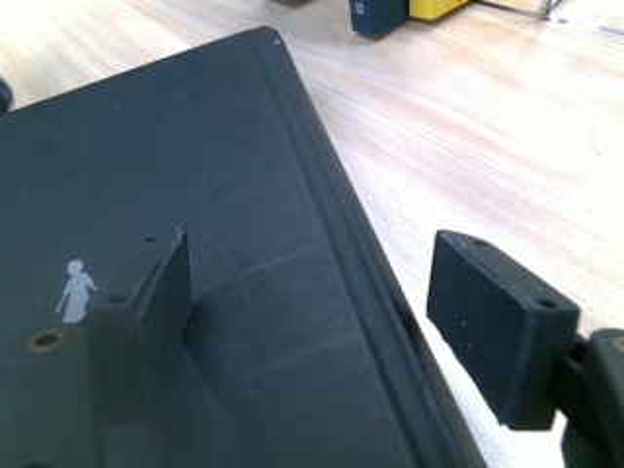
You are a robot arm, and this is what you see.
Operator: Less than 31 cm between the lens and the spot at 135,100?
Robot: yep
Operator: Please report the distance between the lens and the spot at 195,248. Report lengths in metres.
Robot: The spot at 195,248 sits about 0.107 m away.
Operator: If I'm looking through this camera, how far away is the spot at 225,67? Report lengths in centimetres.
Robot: That's 17.1 cm.
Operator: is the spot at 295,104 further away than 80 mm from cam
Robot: yep
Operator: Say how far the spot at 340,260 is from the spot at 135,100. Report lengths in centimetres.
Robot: Around 11.8 cm, point to point.
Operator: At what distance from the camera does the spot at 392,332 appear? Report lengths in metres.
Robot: Its depth is about 0.089 m.
